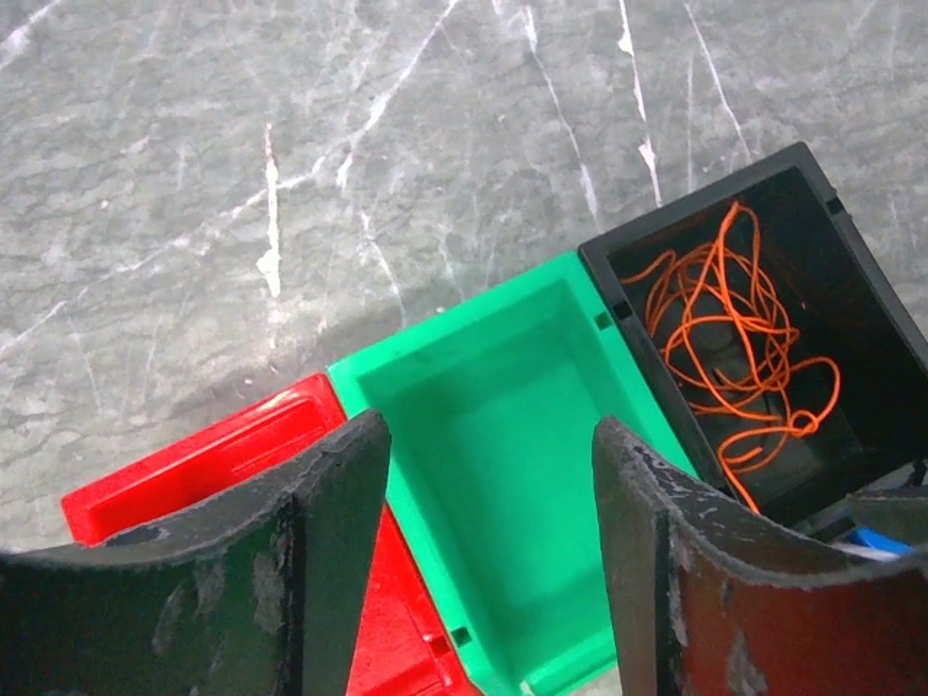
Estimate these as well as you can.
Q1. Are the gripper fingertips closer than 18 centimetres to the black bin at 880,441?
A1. No.

